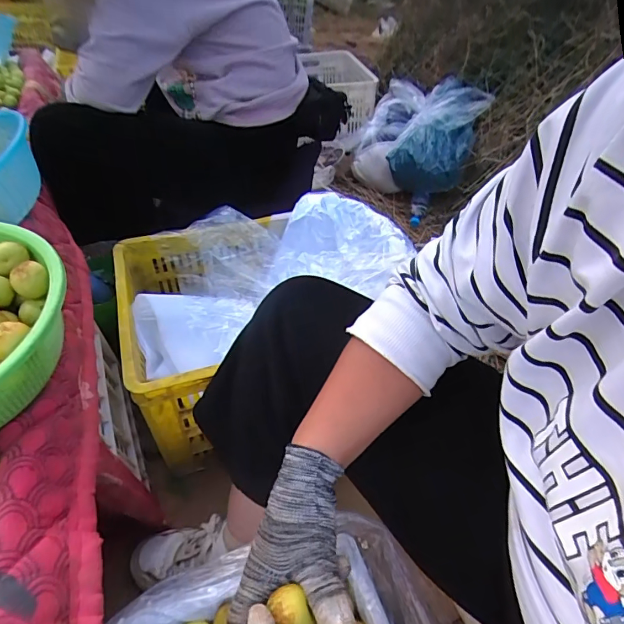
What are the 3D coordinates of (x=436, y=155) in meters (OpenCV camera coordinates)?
(0.381, -0.479, 1.325)

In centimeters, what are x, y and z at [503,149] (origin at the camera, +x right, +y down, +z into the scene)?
(54.6, -46.4, 123.6)

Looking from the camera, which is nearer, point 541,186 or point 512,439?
point 541,186

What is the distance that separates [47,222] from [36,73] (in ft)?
3.980

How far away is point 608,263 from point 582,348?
0.055 m

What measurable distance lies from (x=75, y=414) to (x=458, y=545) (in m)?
0.428

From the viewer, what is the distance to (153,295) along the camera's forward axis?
0.746 m

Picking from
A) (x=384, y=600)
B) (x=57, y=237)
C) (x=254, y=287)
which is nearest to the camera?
(x=384, y=600)

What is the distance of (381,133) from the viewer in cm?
143.6

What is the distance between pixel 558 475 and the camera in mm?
238

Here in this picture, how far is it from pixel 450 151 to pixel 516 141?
18.4 centimetres

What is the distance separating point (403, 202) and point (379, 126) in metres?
0.264

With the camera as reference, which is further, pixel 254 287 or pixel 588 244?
pixel 254 287

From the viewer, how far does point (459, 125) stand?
1327mm

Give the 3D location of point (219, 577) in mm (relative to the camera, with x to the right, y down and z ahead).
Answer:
(-101, 291, 475)

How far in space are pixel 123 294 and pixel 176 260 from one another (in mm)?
172

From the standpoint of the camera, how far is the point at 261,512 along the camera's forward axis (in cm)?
54.7

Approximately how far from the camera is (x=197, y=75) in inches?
38.00

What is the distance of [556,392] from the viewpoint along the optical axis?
0.262 m

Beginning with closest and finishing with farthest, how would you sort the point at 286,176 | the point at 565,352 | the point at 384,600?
the point at 565,352
the point at 384,600
the point at 286,176

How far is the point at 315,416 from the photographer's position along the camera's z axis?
357mm

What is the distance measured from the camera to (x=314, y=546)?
307 mm

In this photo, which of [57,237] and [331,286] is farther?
[57,237]
